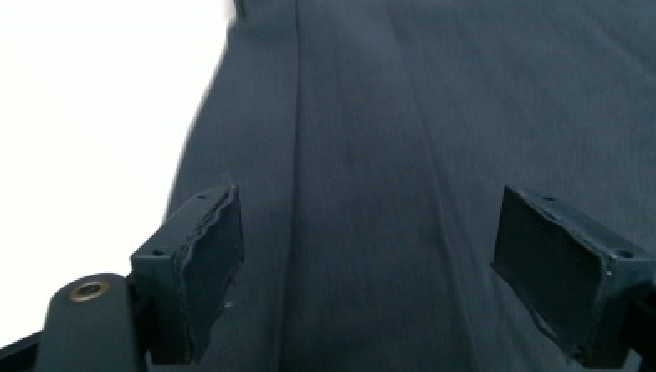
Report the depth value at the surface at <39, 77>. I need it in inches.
Its depth is about 8.3 in.
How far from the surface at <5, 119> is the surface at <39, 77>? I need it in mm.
Approximately 32 mm.
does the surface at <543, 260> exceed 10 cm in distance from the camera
Nope.
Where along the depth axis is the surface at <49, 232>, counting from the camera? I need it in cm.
Roughly 16.9 cm from the viewpoint.
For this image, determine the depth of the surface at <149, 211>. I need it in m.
Approximately 0.178 m.
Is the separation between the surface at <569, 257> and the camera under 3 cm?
Nope.
